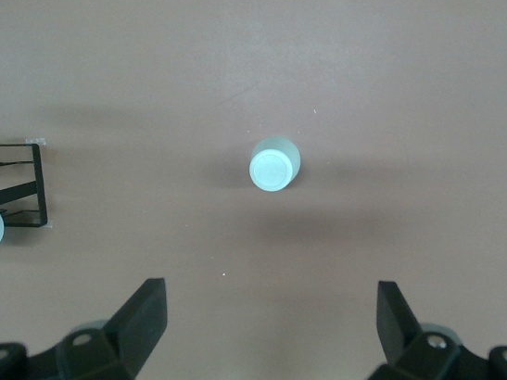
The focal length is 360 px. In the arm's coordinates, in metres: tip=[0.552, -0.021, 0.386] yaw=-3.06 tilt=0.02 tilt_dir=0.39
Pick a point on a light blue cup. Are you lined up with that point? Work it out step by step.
Light blue cup: at (274, 166)
Spot straight below the gripper: (293, 174)
Error right in the picture ≈ -0.024 m
Error up in the picture ≈ 0.013 m
Picture right, in the arm's axes = (cos(yaw), sin(yaw)) = (cos(-3.06), sin(-3.06)) = (-0.997, -0.082)
Picture up, in the arm's axes = (-sin(yaw), cos(yaw)) = (0.082, -0.997)
Move = error right · picture right + error up · picture up = -0.024 · (-0.997, -0.082) + 0.013 · (0.082, -0.997) = (0.025, -0.011) m
Target = tip + move = (0.552, -0.021) + (0.025, -0.011) = (0.577, -0.032) m
Length of the move = √(0.025² + (-0.011)²) = 0.027 m
Lined up (within 0.02 m)? 0.027 ≥ 0.02, so no
